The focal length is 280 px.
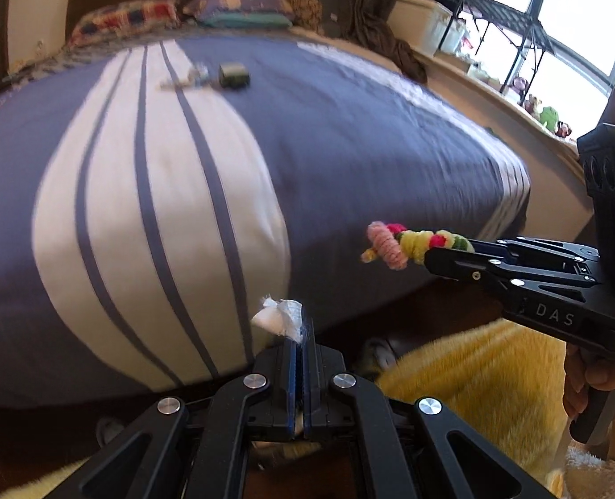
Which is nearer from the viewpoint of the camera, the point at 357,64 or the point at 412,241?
the point at 412,241

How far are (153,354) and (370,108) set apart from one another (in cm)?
42.1

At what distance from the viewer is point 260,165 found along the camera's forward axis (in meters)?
0.217

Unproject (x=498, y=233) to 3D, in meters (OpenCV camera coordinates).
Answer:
(0.442, -0.040, 0.526)

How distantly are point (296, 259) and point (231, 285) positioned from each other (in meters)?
0.059

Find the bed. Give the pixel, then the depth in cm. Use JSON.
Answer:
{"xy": [344, 148], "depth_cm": 25.9}

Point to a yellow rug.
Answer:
[478, 385]

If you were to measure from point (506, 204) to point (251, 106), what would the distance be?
510 millimetres

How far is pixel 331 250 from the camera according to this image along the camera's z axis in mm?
252

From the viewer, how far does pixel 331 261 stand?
26.2 centimetres

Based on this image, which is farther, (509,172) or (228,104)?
(509,172)

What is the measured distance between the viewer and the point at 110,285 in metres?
0.164

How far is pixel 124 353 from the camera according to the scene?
0.212 metres

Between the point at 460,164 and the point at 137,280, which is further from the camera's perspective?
the point at 460,164

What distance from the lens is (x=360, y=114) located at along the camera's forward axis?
1.067ft

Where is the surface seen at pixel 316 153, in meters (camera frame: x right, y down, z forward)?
(0.008, -0.089, 0.243)

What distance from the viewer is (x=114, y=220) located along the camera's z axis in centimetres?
16.0

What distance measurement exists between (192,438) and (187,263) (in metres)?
0.149

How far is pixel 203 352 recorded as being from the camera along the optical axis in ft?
0.922
